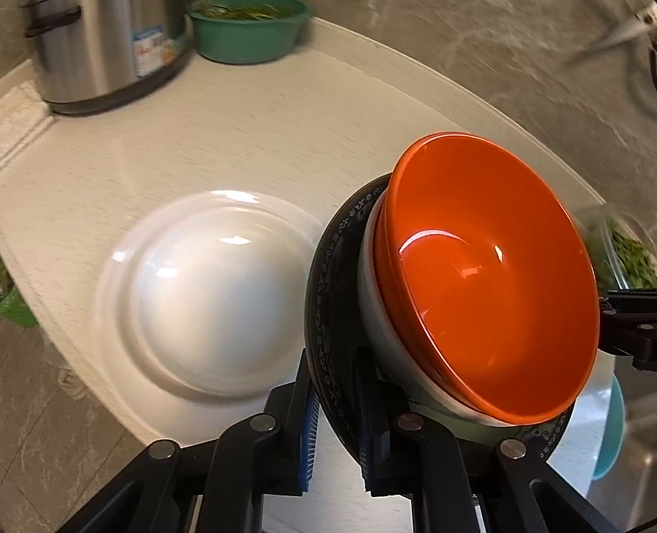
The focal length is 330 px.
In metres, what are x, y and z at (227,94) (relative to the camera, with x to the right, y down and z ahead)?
(-0.123, -0.210, 0.354)

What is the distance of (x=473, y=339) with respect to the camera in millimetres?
128

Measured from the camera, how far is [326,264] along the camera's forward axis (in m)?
0.113

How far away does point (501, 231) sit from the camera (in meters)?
0.141

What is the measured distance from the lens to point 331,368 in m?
0.100

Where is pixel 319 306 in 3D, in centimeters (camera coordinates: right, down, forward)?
(-0.3, 1.3, 10.6)

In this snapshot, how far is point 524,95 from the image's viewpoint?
364mm

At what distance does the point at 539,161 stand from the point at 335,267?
17.83 inches

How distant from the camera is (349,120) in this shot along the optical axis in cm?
37.9

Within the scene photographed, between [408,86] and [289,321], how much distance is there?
1.341ft

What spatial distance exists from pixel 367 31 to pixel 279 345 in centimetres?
47.9

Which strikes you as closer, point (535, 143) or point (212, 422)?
point (212, 422)

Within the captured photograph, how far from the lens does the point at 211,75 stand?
37.1cm

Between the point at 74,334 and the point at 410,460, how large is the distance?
0.239 meters

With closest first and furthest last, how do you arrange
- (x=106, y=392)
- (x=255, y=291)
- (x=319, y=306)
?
(x=319, y=306), (x=106, y=392), (x=255, y=291)

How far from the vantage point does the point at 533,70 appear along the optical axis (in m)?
0.331

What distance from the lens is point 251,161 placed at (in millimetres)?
306

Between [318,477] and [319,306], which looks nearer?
[319,306]

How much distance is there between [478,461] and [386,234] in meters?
0.065

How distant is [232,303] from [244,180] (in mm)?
119

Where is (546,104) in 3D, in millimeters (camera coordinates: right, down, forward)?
(302, -231, 351)

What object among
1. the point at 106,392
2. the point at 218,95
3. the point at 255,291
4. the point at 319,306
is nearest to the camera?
the point at 319,306

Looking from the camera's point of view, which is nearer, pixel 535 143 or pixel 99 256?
pixel 99 256
